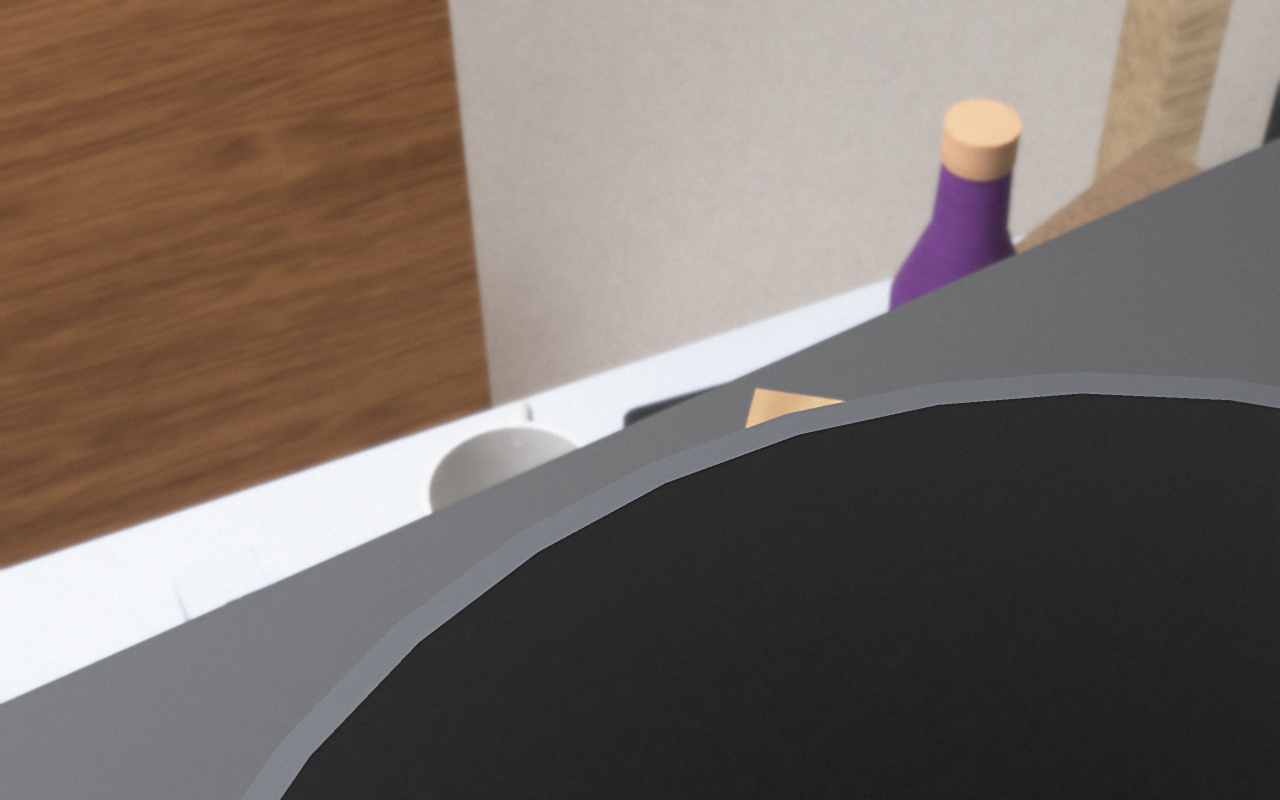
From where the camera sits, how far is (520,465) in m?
0.872

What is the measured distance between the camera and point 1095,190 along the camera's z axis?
3.086 feet

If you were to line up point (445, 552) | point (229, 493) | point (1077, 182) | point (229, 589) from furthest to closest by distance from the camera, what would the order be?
point (1077, 182) > point (229, 493) > point (229, 589) > point (445, 552)

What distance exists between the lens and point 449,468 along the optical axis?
2.790 ft

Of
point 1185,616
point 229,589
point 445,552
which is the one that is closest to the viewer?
point 1185,616

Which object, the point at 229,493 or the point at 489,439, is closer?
the point at 489,439

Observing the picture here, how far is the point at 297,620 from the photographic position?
291 millimetres

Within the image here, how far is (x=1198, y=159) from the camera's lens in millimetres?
2398

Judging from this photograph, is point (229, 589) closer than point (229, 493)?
Yes

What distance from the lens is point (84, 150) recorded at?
1409mm

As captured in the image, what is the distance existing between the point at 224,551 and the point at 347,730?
30.31 inches

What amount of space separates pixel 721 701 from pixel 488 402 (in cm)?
156.3

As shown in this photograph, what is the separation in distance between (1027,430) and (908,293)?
0.624 meters

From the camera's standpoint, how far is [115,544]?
918 millimetres

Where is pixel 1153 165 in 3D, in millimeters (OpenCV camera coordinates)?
(255, -116, 953)

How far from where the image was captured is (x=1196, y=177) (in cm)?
36.0

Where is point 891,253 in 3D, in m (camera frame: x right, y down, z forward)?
(0.299, -0.174, 2.286)

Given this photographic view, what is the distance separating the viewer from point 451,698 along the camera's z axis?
0.177 metres

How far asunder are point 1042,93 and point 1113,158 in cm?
49.4

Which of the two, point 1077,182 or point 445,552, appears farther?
point 1077,182

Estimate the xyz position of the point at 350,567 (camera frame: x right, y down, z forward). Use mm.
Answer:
(-45, 26, 298)

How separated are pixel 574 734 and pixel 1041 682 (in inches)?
2.26

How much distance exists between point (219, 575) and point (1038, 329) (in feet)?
1.908
